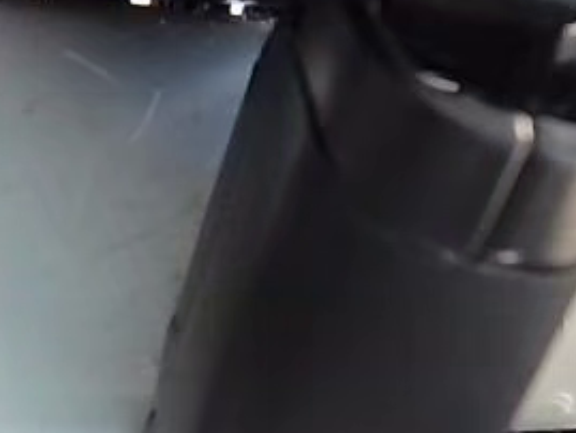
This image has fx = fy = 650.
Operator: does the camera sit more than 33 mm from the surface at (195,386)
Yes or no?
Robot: yes
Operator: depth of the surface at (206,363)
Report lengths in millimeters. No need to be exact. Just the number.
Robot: 67
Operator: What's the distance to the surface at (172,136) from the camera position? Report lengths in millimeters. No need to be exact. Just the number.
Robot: 78
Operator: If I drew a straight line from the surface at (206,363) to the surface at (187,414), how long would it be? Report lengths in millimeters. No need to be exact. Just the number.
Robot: 7
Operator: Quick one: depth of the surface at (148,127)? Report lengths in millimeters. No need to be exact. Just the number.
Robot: 77
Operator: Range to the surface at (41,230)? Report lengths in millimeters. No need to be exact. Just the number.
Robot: 75
